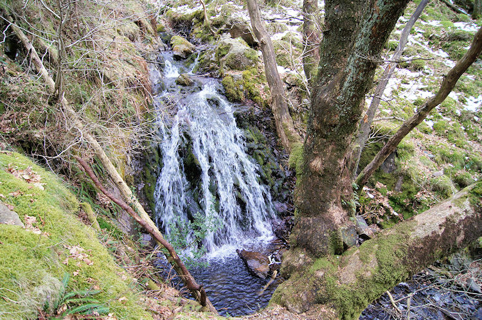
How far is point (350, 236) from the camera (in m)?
3.072
